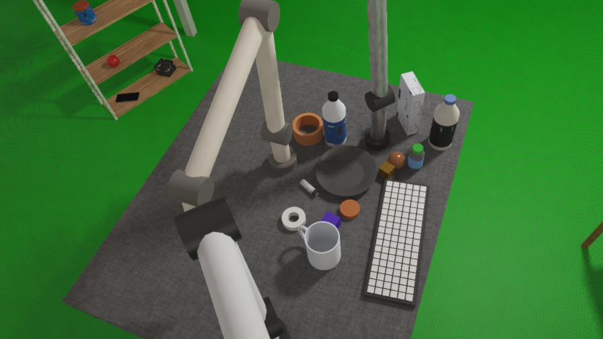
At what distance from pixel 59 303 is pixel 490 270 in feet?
6.536

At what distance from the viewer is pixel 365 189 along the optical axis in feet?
4.301

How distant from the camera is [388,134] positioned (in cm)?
140.1

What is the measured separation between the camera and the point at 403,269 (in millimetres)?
1170

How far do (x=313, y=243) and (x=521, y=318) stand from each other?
119.0cm

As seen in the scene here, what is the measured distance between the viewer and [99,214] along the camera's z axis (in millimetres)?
2416

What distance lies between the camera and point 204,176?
0.942 m

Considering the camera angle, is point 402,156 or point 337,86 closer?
point 402,156

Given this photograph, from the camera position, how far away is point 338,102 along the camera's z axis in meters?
1.309

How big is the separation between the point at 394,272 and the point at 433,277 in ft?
3.198

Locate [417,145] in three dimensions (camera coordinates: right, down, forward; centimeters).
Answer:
(33.0, -6.8, 130.0)

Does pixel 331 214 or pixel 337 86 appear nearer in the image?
pixel 331 214

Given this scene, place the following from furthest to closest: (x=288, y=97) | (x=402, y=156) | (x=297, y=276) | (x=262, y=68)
(x=288, y=97), (x=402, y=156), (x=297, y=276), (x=262, y=68)

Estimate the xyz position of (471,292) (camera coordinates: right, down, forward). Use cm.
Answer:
(74.0, 53.8, 199.3)

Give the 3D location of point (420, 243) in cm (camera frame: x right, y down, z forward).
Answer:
(31.6, 19.5, 121.0)

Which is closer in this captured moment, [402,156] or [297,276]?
[297,276]

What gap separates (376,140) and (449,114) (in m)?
0.230

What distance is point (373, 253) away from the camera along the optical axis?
120.5 centimetres

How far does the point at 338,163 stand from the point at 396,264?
367 millimetres

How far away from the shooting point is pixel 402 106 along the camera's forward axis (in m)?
1.403

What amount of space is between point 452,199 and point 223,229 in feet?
5.670

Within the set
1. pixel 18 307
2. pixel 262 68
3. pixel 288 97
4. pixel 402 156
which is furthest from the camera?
pixel 18 307

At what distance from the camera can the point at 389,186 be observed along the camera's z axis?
1316mm
